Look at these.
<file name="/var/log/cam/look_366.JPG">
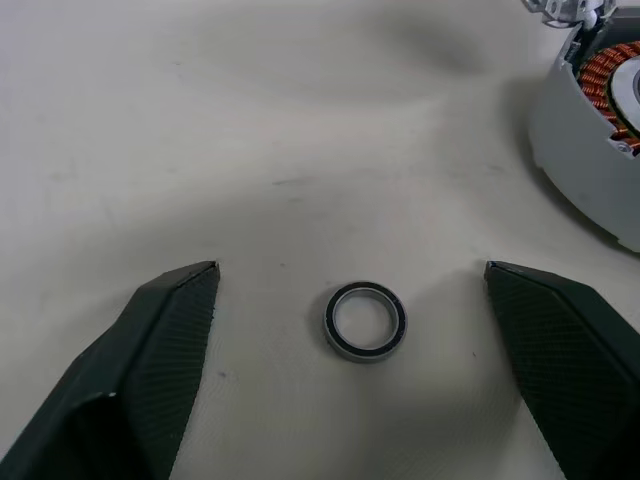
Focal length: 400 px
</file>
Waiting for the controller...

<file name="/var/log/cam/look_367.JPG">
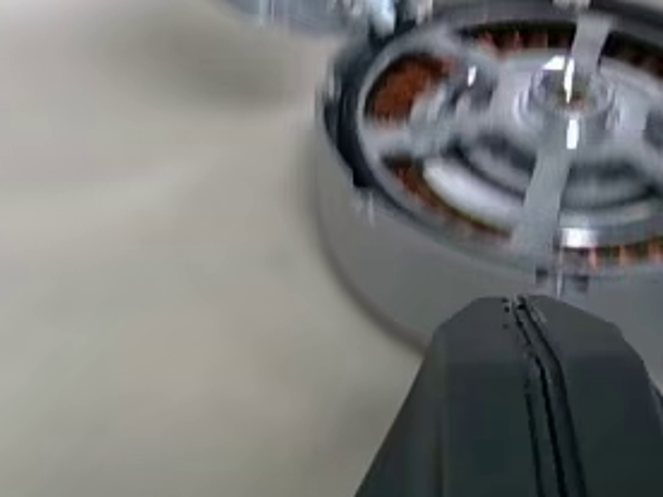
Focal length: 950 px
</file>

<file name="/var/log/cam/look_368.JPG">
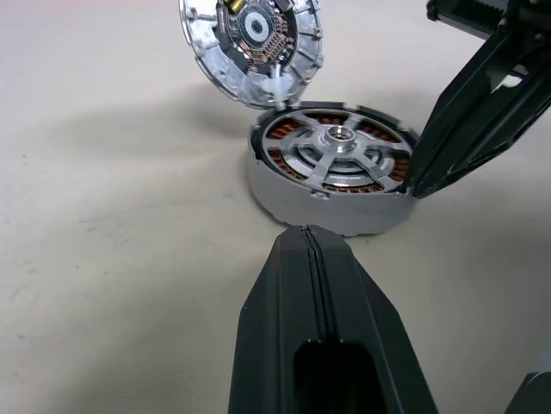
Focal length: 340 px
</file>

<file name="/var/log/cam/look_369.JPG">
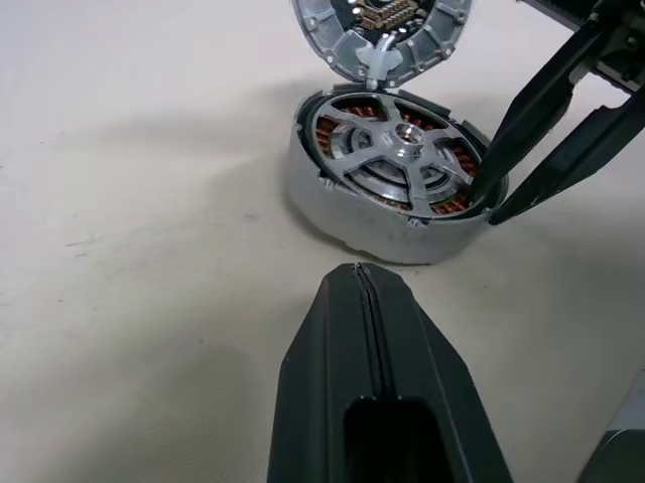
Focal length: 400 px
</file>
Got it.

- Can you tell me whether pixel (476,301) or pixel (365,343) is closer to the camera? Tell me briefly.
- Going with pixel (365,343).
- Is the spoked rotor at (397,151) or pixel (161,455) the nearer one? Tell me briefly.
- Going with pixel (161,455).
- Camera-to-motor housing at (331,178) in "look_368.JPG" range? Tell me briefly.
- Approximately 6.2 inches.
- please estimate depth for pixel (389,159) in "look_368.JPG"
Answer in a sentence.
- I'd say 6.8 inches.
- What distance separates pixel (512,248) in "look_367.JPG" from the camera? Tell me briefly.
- Roughly 5.9 inches.
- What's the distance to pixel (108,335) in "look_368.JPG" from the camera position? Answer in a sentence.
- It's 4.7 inches away.
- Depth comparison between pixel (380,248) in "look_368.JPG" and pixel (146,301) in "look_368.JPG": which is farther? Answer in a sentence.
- Pixel (380,248) in "look_368.JPG" lies farther out.
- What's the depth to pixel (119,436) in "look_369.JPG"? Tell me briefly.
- About 4.0 inches from the camera.
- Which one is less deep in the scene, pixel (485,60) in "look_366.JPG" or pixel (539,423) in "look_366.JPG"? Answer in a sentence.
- It's pixel (539,423) in "look_366.JPG".
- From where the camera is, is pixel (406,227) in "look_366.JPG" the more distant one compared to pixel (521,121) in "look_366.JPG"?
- Nope.
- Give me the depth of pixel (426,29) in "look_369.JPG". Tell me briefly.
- Around 6.7 inches.
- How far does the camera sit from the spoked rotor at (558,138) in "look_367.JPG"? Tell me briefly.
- Depth: 6.7 inches.
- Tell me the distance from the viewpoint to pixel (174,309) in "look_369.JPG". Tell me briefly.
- Looks like 5.2 inches.
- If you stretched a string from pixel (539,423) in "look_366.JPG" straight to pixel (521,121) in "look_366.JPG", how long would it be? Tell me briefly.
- Straight line: 4.1 inches.
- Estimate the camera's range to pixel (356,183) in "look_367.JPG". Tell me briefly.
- About 6.4 inches.
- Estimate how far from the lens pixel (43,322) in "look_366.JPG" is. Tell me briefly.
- Somewhere near 3.7 inches.
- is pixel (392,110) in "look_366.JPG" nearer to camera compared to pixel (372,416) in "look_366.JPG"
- Nope.
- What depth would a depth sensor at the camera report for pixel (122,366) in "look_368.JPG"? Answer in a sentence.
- The camera is 4.4 inches from pixel (122,366) in "look_368.JPG".
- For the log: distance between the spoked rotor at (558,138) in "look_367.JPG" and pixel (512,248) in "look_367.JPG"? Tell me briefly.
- Roughly 1.2 inches in a straight line.
